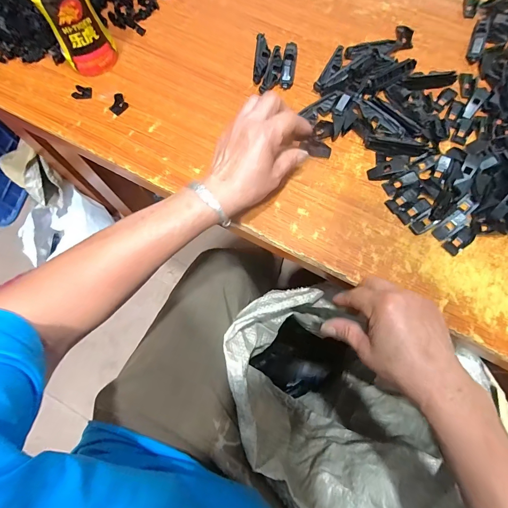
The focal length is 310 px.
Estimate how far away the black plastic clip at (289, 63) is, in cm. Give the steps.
Edges: (292, 42), (285, 89)
True size ≈ 6.6 cm
Size in pixels = √((292 - 285)² + (89 - 42)²) = 48 px
Depth = focal length · true size / size in pixels = 310 · 6.6 / 48 = 42.6 cm
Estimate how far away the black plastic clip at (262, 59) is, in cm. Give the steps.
Edges: (262, 33), (257, 85)
True size ≈ 7.3 cm
Size in pixels = √((262 - 257)² + (85 - 33)²) = 52 px
Depth = focal length · true size / size in pixels = 310 · 7.3 / 52 = 43.5 cm
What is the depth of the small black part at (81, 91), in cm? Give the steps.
Edges: (71, 94), (92, 94)
True size ≈ 3.0 cm
Size in pixels = 92 - 71 = 21 px
Depth = focal length · true size / size in pixels = 310 · 3.0 / 21 = 44.3 cm
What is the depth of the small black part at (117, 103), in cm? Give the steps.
Edges: (109, 110), (124, 97)
True size ≈ 2.6 cm
Size in pixels = √((124 - 109)² + (110 - 97)²) = 20 px
Depth = focal length · true size / size in pixels = 310 · 2.6 / 20 = 40.3 cm
